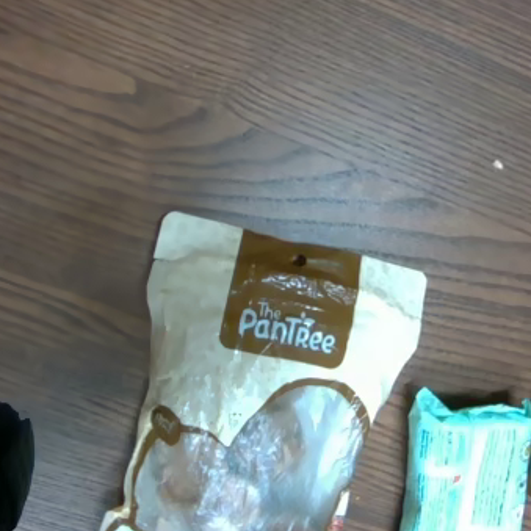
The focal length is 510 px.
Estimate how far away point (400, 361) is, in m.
0.293
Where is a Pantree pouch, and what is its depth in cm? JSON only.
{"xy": [287, 318], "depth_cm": 27.0}
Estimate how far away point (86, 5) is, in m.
0.275
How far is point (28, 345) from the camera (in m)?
0.283
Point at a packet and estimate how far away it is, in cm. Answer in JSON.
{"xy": [472, 444], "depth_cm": 28.9}
